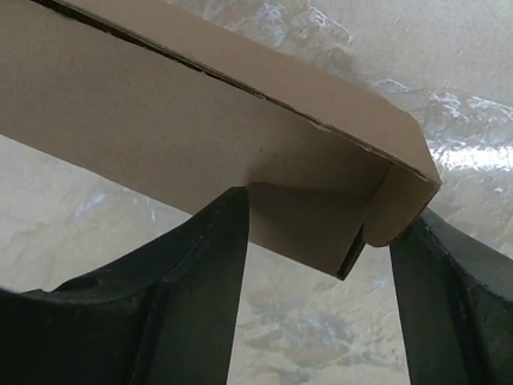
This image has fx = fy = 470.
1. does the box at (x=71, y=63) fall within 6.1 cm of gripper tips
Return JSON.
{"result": false}
